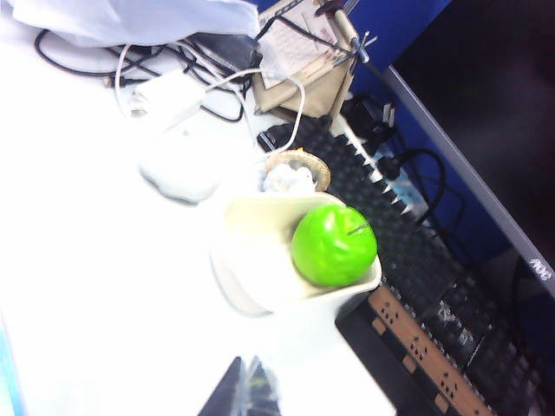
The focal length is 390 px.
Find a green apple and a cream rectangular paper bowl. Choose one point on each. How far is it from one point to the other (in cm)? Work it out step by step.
Green apple: pixel (334, 246), depth ≈ 36.4 cm
Cream rectangular paper bowl: pixel (261, 282), depth ≈ 36.7 cm
Gap across the image ≈ 7.5 cm
Depth gap = 36.7 − 36.4 = 0.3 cm
Distance = √(gap across the image² + depth gap²) = √(7.5² + 0.3²) = 7.5 cm
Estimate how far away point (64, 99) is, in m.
0.365
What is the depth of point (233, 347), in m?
0.314
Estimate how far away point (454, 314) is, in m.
0.454
